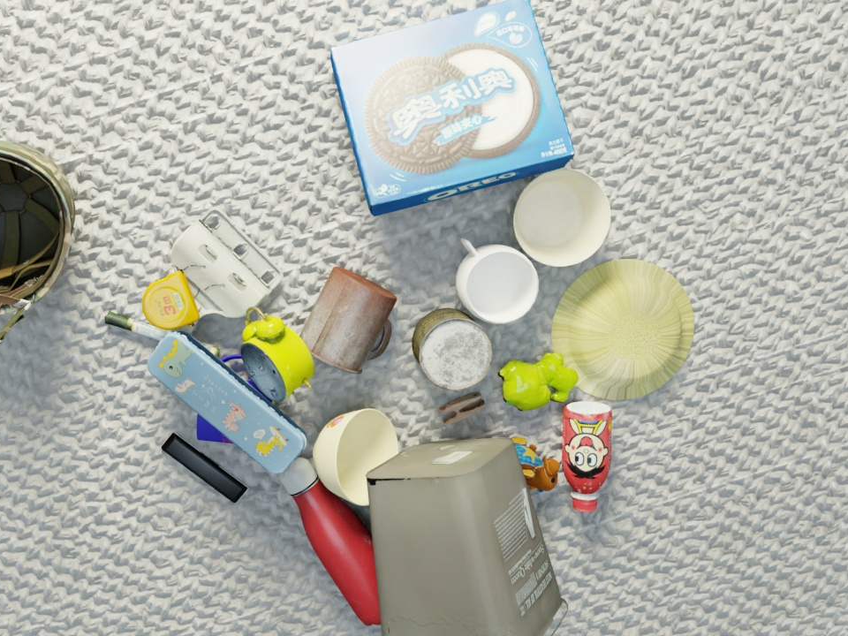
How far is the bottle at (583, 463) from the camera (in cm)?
104.1
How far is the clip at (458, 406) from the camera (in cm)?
104.4
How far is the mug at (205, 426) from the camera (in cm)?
100.8
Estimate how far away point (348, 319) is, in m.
0.94
